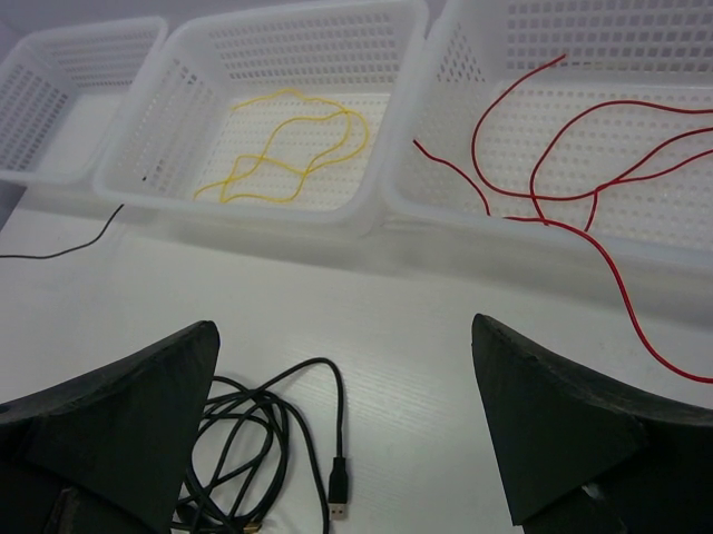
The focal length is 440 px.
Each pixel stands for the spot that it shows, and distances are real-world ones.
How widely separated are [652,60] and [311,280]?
38.1 centimetres

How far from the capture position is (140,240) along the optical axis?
1.895 feet

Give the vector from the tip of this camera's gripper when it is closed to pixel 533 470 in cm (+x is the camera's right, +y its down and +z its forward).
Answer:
(4.4, 2.5, -5.2)

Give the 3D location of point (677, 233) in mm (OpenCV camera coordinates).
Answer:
(260, -30, 354)

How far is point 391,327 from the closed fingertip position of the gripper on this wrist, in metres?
0.267

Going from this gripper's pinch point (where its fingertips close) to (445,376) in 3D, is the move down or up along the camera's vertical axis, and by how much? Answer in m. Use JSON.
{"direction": "down", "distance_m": 0.072}

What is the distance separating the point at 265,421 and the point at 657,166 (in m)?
0.422

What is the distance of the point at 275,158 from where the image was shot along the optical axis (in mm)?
543

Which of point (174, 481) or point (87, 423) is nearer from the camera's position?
point (87, 423)

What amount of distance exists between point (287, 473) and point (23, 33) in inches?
31.75

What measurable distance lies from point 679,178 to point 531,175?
0.386ft

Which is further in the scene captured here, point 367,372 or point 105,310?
point 105,310

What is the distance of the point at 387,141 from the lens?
1.190 ft

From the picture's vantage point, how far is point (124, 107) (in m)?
0.525

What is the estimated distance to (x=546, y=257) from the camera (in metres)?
0.387

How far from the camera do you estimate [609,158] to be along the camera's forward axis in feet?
1.301

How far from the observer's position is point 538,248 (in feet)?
1.284

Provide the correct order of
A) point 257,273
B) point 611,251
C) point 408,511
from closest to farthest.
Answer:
point 611,251 < point 408,511 < point 257,273

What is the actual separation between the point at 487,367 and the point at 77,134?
32.33 inches

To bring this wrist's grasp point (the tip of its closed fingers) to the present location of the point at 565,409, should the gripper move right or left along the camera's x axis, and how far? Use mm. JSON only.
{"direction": "right", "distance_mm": 44}

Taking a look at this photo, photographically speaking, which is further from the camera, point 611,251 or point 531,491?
point 611,251

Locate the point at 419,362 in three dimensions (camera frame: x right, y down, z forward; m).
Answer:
(0.054, 0.082, 0.390)

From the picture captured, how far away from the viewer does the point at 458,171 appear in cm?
40.4

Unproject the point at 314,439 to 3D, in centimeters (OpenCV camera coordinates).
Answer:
(-3.9, 15.3, 39.5)

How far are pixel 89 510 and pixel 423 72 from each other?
0.383 m

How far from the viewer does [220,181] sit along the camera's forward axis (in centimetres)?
55.9

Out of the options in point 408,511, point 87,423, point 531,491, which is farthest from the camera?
point 408,511
